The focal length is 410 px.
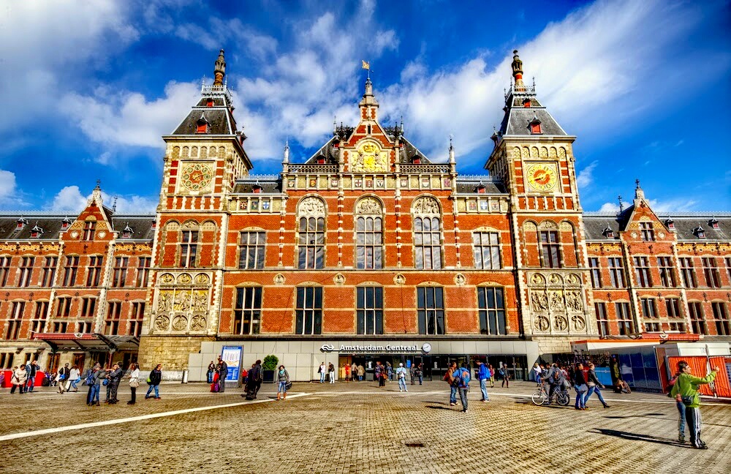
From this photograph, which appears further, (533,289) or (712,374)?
(533,289)

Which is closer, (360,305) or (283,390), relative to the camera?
(283,390)

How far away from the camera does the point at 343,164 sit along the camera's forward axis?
35812 millimetres

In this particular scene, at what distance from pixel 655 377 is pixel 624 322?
18.5 meters

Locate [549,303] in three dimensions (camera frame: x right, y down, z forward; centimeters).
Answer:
(1438, 523, 3241)

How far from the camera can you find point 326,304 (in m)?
32.7

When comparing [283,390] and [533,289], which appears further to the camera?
[533,289]

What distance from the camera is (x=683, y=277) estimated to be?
39.4m

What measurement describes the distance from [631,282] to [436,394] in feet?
89.4

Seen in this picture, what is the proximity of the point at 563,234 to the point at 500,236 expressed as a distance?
16.8ft

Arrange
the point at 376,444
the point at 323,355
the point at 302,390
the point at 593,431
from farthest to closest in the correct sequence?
the point at 323,355 > the point at 302,390 > the point at 593,431 > the point at 376,444

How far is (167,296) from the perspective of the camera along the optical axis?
32.4 metres

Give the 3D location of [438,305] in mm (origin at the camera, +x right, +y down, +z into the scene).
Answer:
(5748, 5401, 32750)

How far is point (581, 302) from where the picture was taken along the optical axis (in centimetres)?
3238

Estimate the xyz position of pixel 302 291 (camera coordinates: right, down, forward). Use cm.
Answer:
(-499, 435, 3309)

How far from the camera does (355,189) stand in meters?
35.5

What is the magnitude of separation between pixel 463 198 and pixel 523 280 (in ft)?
27.0

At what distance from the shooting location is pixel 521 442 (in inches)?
386

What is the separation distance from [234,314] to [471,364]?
18.6m

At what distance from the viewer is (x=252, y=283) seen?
3316cm

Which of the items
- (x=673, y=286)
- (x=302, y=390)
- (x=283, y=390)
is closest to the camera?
(x=283, y=390)

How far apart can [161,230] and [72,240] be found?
1415 cm

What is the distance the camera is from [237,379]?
89.1ft
